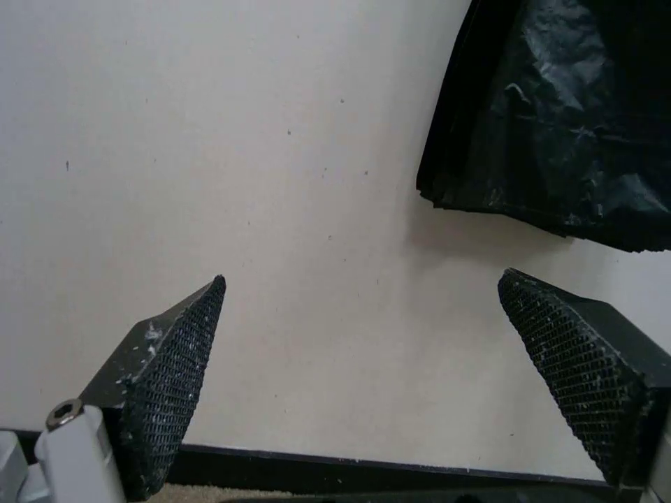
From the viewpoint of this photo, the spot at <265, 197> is 18 inches away.
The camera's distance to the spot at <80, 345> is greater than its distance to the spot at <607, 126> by 5 inches.
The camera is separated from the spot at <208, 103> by 16 inches.
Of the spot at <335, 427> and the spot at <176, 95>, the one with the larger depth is the spot at <335, 427>.
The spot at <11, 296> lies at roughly 17 inches from the camera.
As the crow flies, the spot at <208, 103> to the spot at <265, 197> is 4 inches.
